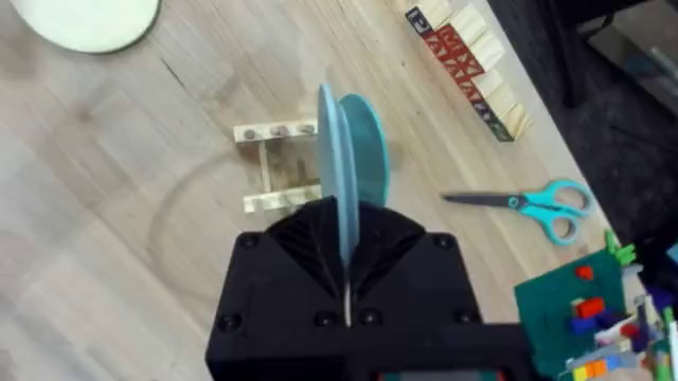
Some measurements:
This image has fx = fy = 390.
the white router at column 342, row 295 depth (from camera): not in this picture
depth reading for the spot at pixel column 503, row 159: 46 centimeters
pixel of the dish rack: column 278, row 167
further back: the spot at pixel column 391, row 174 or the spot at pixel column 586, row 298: the spot at pixel column 586, row 298
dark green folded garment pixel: dark green folded garment not visible
